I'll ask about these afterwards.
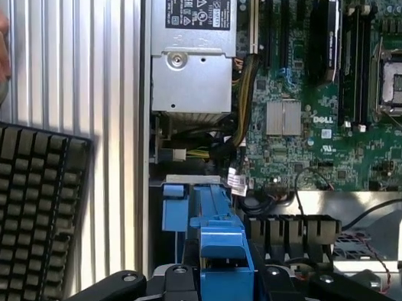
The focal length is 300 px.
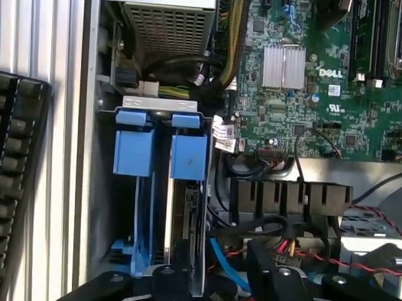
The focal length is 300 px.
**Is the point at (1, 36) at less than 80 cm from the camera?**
Yes.

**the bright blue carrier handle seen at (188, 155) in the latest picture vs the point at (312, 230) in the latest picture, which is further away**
point at (312, 230) in the latest picture

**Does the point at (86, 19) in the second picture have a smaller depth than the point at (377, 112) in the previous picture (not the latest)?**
Yes.

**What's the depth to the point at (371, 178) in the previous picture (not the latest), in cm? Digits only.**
40.0

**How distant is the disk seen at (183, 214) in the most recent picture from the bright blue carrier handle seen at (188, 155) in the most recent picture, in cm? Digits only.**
3.8

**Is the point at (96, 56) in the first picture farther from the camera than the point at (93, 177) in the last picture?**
Yes.

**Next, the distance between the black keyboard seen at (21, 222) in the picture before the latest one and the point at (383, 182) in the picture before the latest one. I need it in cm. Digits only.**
46.9

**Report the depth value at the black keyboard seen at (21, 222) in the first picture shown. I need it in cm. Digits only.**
36.6

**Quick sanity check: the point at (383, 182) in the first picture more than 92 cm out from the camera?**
No.

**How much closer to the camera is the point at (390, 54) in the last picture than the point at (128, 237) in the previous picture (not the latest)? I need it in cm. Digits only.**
7.7

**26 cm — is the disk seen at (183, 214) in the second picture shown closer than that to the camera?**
Yes.

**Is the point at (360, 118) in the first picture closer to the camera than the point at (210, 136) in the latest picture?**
No.

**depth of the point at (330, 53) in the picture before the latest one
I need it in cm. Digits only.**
32.3

